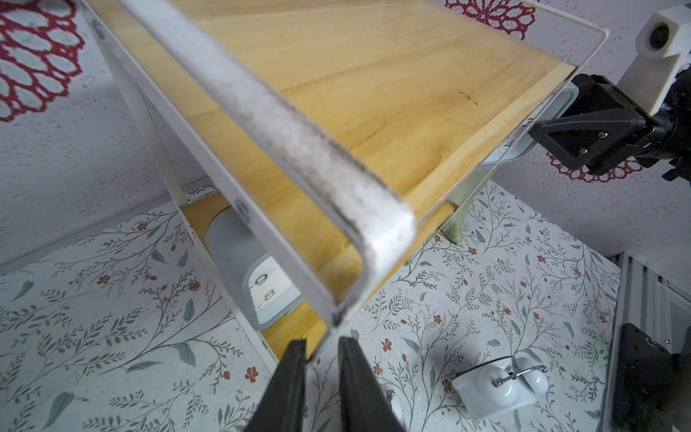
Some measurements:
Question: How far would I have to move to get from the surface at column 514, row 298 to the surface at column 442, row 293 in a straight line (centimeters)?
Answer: That's roughly 14.9 cm.

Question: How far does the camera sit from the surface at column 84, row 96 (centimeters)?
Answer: About 31.7 cm from the camera.

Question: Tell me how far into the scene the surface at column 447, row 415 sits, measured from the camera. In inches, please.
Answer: It's about 12.9 in away.

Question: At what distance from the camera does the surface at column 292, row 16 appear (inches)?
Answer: Its depth is about 5.6 in.

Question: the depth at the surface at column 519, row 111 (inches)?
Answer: It's 5.4 in away.

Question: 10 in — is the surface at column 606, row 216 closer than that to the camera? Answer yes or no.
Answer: no

